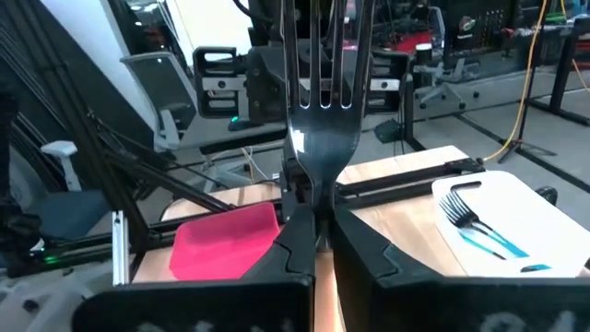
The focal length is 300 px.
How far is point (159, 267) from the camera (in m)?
0.574
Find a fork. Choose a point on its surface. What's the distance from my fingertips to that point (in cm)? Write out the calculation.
Where the fingertips would meet: pixel (329, 216), depth: about 10.9 cm
Fork: pixel (323, 124), depth: about 10.1 cm
Ahead = object depth - fingertip depth = 10.1 - 10.9 = -0.8 cm
Right of the fingertips: about -0.3 cm
Down from the fingertips: about -3.2 cm
Total distance = sqrt(ahead^2 + right^2 + down^2) = sqrt((-0.8)^2 + (-0.3)^2 + (-3.2)^2) = 3.3 cm
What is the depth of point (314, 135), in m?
0.101
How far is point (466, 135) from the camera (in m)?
2.693
